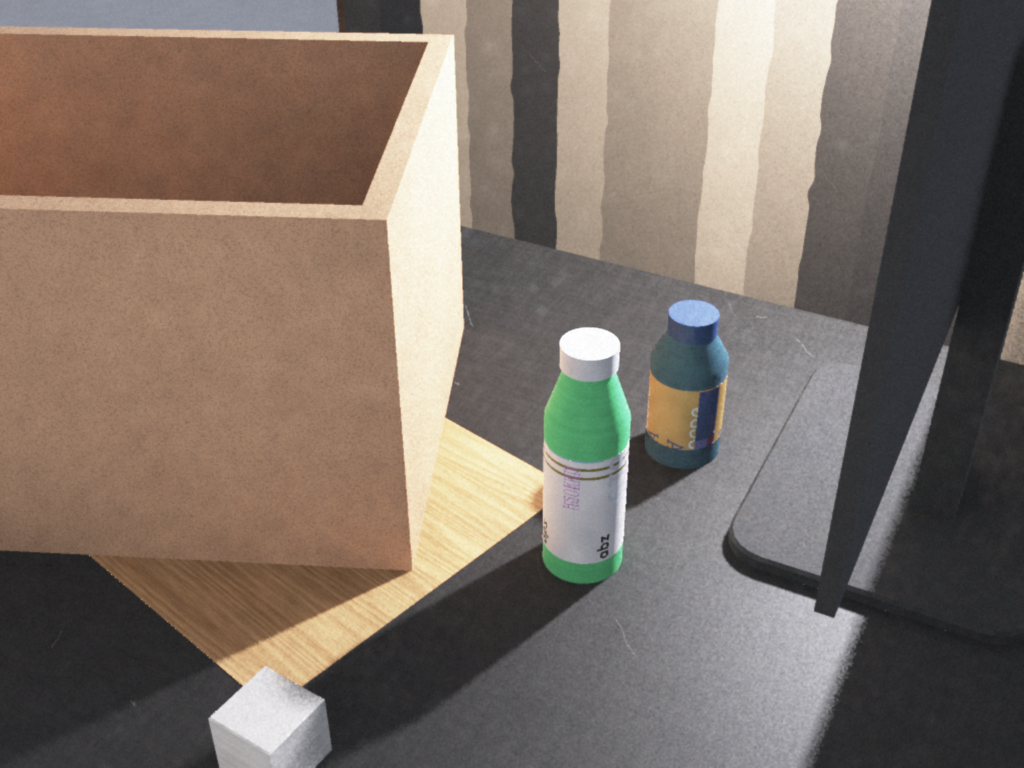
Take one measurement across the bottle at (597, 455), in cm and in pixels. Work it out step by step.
Real size: about 4.3 cm
Edge pixels: (544, 455), (627, 456)
Size in the image = sqrt((627 - 544)^2 + (456 - 455)^2) = 83 px
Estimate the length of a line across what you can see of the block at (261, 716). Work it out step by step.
Real size: about 5.2 cm
Edge pixels: (211, 716), (326, 716)
Size in the image = 326 - 211 = 115 px
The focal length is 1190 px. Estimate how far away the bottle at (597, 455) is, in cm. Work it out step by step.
Depth = focal length * real size / size in the image = 1190 * 4.3 / 83 = 61.7 cm
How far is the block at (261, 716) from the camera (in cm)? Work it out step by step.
Depth = focal length * real size / size in the image = 1190 * 5.2 / 115 = 53.8 cm
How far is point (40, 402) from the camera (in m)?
0.625
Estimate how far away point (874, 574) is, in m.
0.654
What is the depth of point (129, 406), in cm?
62.1
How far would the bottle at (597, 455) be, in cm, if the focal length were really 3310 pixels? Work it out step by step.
Depth = focal length * real size / size in the image = 3310 * 4.3 / 83 = 171.5 cm
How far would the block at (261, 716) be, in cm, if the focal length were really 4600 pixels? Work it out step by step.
Depth = focal length * real size / size in the image = 4600 * 5.2 / 115 = 208.0 cm
